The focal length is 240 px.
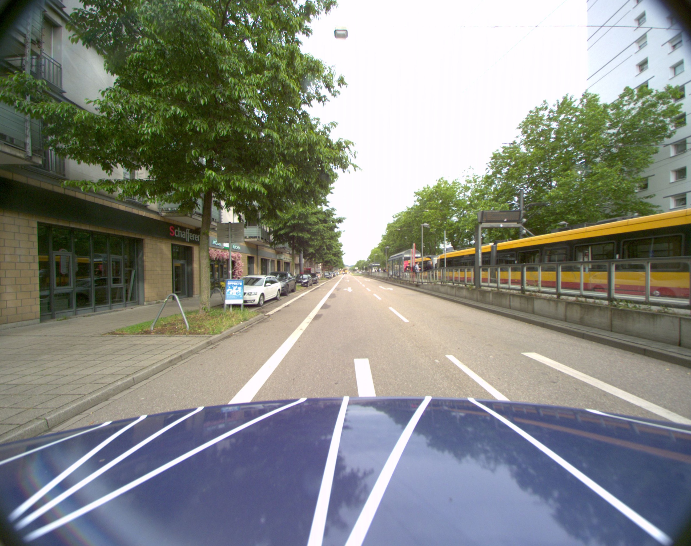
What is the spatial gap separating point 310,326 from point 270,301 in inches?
230

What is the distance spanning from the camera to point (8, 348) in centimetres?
530

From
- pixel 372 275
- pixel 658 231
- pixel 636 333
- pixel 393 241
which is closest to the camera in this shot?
pixel 636 333

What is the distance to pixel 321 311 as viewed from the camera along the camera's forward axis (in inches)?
414

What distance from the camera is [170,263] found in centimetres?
1235

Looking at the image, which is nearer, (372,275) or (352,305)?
(352,305)

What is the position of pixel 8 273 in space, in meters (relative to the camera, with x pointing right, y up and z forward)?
(-8.96, 0.05, 6.43)

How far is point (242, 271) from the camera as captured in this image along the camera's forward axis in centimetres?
2018

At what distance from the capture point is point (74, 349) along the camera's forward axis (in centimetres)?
526

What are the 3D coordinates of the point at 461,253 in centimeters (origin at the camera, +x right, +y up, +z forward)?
(1130, 220, 2393)

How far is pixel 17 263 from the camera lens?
261 inches

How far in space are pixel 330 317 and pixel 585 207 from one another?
106 feet

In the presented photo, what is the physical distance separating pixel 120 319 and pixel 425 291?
50.5 feet

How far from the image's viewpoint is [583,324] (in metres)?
5.42

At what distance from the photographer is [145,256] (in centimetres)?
1080

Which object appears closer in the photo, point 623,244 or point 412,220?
point 623,244

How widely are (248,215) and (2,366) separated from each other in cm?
621

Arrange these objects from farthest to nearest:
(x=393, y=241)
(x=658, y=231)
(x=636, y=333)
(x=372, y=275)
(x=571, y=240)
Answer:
(x=393, y=241) → (x=372, y=275) → (x=571, y=240) → (x=658, y=231) → (x=636, y=333)

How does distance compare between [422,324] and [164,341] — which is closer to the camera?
[164,341]

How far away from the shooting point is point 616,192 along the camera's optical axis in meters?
25.1

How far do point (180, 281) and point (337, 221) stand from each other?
13.8 m

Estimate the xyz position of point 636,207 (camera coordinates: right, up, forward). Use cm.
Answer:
(3464, 819, 2905)

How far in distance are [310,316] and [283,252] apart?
81.7 feet
